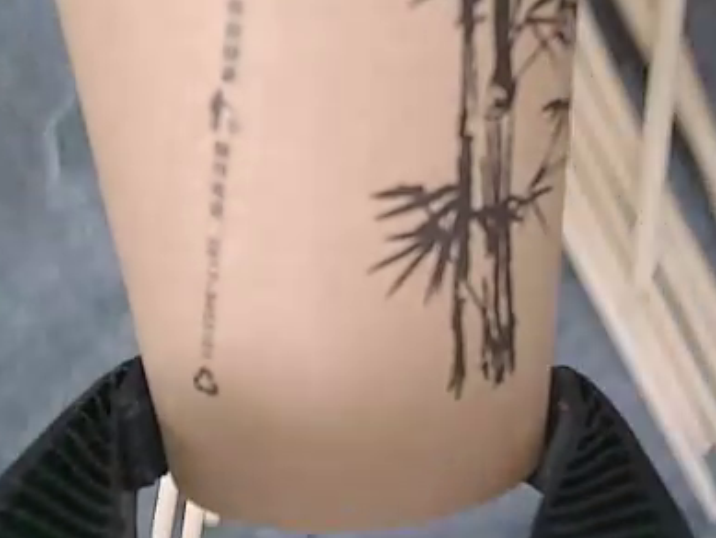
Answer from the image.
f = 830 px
Compute the depth of the spot at pixel x=181, y=212 in camera coordinates. Give it in cm. -> about 9.1 cm
How far apart, point to point, are the spot at pixel x=532, y=467 and the spot at pixel x=387, y=116? Give it in cm. -> about 5.8 cm
Could you work out the distance between the spot at pixel x=352, y=159 and the spot at pixel x=181, y=212? Give it in cm. -> about 2.1 cm
